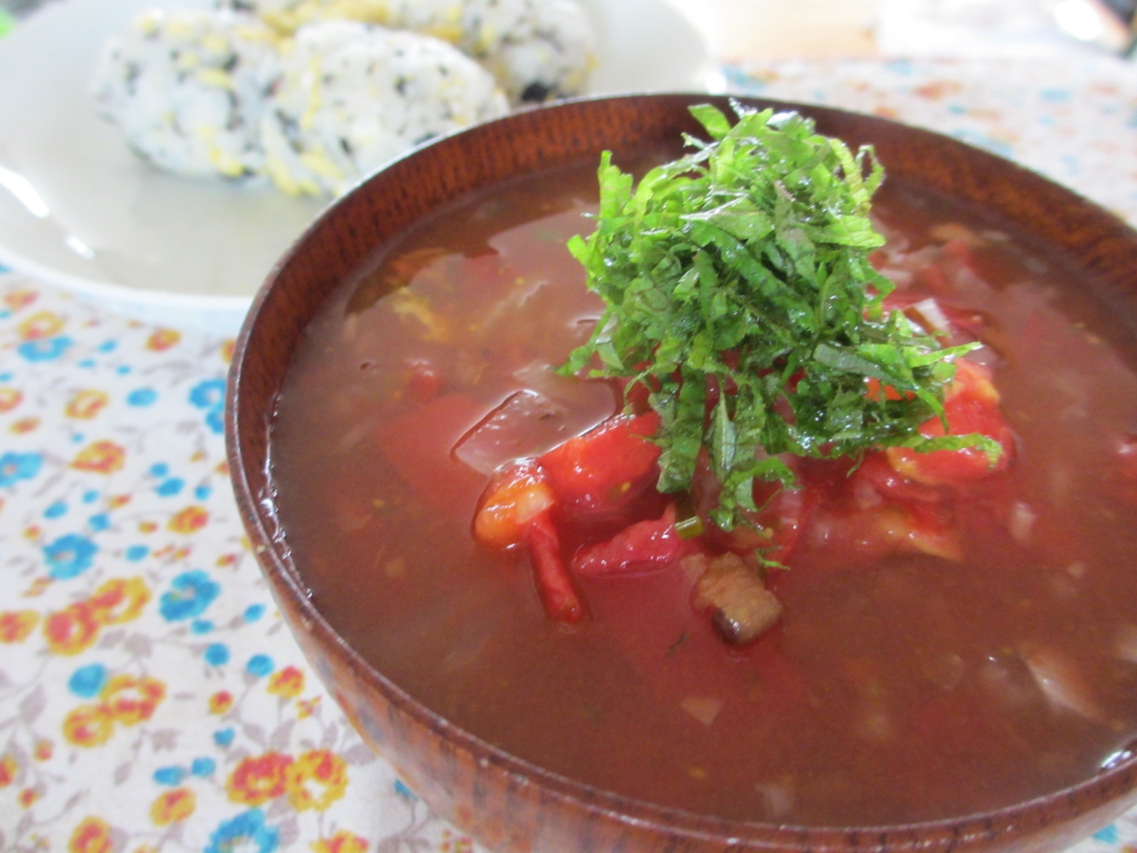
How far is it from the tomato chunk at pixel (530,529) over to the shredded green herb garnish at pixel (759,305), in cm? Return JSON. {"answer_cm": 4.2}
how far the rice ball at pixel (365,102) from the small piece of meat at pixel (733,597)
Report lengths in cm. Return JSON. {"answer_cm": 16.0}
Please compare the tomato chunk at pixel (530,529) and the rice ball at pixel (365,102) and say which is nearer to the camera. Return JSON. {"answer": "tomato chunk"}
